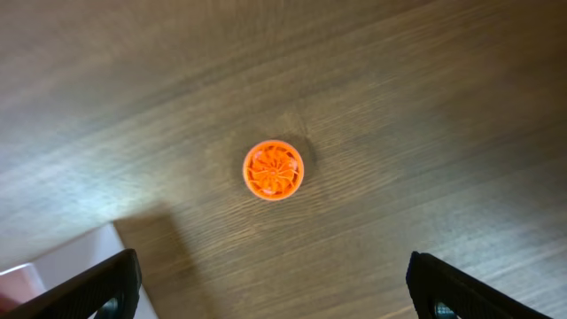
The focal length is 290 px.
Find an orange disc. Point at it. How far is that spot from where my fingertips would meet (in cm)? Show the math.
Where the fingertips would meet: pixel (280, 264), depth ≈ 9.5 cm
Orange disc: pixel (272, 169), depth ≈ 24.8 cm
Ahead = object depth - fingertip depth = 24.8 - 9.5 = 15.3 cm
Right of the fingertips ≈ -0.7 cm
Down from the fingertips ≈ -2.5 cm
Distance = √(ahead² + right² + down²) = √(15.3² + (-0.7)² + (-2.5)²) = 15.5 cm
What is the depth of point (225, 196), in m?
0.27
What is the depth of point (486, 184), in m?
0.27
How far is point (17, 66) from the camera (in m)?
0.27
